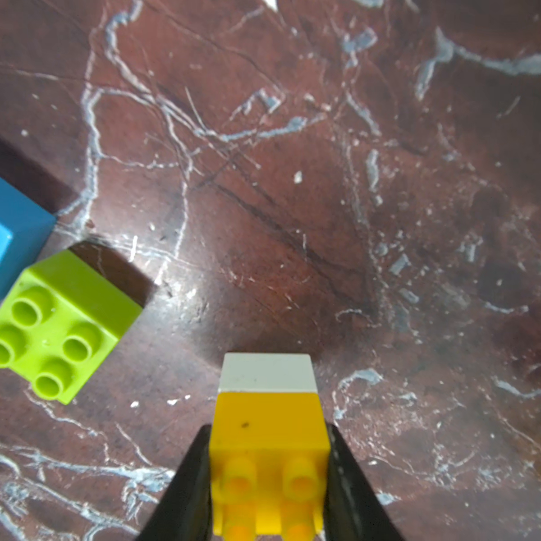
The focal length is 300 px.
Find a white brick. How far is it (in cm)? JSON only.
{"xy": [267, 373], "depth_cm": 10.4}
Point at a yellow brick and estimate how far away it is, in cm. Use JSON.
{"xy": [269, 412], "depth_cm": 8.9}
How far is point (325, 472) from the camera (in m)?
0.08
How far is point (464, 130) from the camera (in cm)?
9.0
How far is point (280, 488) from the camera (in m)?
0.08
